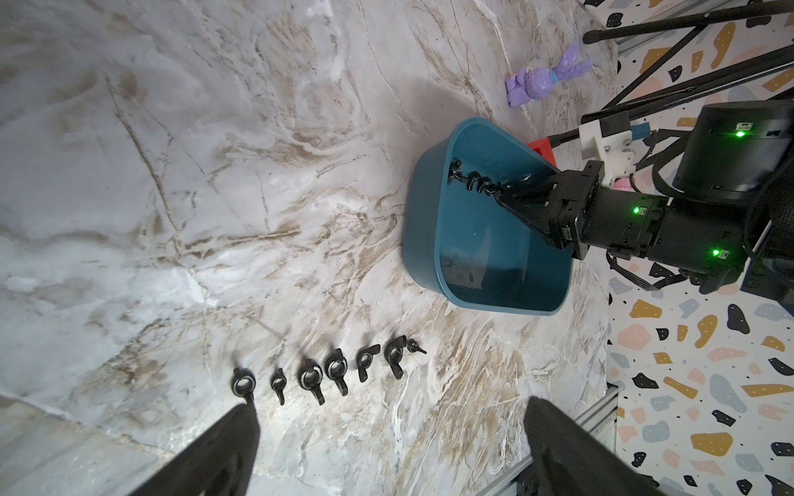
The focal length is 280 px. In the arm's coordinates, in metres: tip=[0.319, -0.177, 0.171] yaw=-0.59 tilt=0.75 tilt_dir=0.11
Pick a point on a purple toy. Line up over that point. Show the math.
Purple toy: at (536, 79)
Spot straight below the gripper: (278, 323)
Offset right in the image ≈ 0.284 m
Offset up in the image ≈ 0.249 m
Image right, in the arm's axes = (cos(yaw), sin(yaw)) = (cos(-0.59), sin(-0.59)) = (0.831, -0.556)
Image up, in the arm's axes = (-sin(yaw), cos(yaw)) = (0.556, 0.831)
Move = offset right × image right + offset up × image up = 0.284 × (0.831, -0.556) + 0.249 × (0.556, 0.831) = (0.374, 0.049) m
Goal = tip + move = (0.319, -0.177) + (0.374, 0.049) = (0.693, -0.128) m
Length of the move = √(0.374² + 0.049²) = 0.377 m
Lined up to begin with (within 0.02 m)? 0.377 ≥ 0.02, so no
